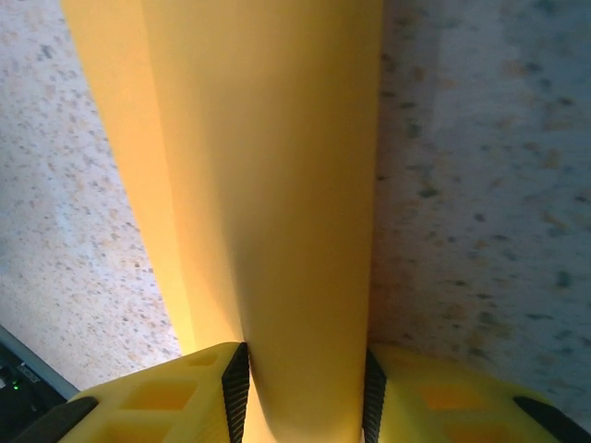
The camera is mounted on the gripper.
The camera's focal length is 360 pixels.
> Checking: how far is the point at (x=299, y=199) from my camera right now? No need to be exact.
Around 8 cm
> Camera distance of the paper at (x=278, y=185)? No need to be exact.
Around 8 cm
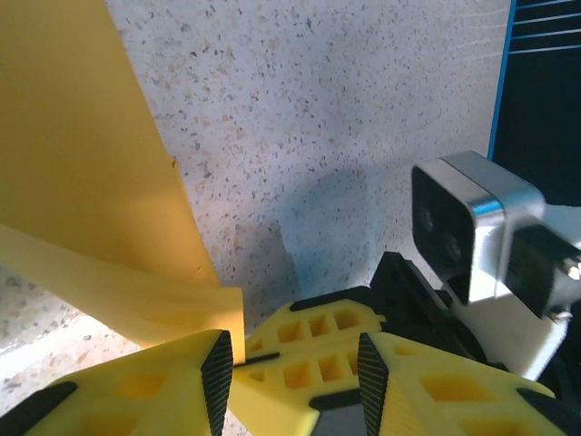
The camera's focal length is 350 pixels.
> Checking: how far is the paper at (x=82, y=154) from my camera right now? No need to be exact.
Around 10 cm
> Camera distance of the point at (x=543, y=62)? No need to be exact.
Around 46 cm
